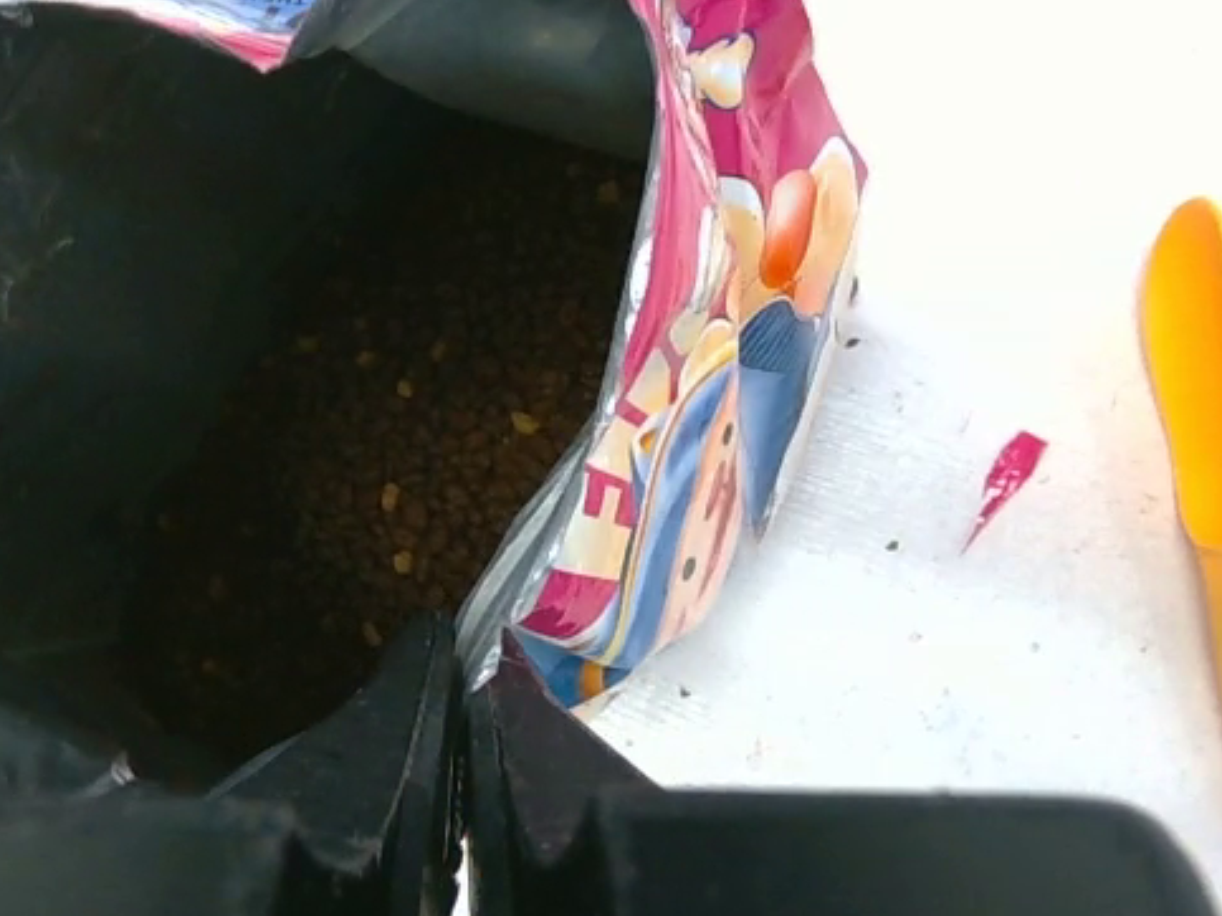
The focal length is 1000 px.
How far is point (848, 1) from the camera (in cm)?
41.1
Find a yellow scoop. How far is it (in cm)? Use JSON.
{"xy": [1218, 330], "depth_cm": 33.8}
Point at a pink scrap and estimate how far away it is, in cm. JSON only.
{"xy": [1015, 464], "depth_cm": 38.9}
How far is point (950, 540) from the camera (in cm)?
39.4
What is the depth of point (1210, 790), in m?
0.37
